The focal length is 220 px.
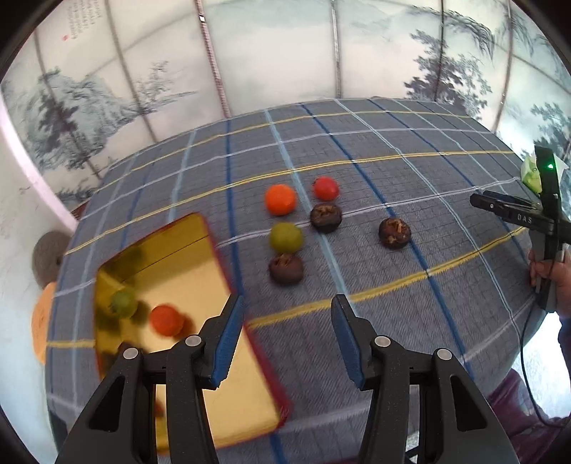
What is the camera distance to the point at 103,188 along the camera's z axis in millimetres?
444

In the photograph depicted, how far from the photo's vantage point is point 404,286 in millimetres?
206

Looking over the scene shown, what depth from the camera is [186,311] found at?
0.723ft

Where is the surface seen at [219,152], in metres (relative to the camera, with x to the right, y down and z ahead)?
(-0.138, -0.186, 0.415)

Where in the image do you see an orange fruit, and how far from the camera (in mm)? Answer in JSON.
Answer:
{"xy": [280, 199], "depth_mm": 266}

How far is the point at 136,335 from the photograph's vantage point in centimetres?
20.5

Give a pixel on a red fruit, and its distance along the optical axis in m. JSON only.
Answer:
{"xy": [326, 188], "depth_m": 0.275}

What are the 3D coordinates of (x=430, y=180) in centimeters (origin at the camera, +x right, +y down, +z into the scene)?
(24.0, -10.1, 29.7)

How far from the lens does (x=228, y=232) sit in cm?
28.1

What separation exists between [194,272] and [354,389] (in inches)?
8.59

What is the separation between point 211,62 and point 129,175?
55.3 centimetres

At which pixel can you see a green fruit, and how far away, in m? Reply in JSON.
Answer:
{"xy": [123, 302], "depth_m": 0.202}

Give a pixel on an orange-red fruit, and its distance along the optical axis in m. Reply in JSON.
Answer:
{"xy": [166, 319], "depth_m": 0.188}

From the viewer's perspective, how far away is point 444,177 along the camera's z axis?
0.985 feet

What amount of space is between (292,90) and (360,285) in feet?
2.856

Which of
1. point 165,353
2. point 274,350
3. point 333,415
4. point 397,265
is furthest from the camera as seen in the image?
point 397,265

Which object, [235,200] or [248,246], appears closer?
[248,246]

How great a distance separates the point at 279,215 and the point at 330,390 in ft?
0.705

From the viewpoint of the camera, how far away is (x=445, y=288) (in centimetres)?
19.5

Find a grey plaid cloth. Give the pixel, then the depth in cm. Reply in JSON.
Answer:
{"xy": [410, 150], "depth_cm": 35.1}

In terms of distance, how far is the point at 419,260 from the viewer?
22.1 centimetres

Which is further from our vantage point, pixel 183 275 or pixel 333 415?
pixel 183 275
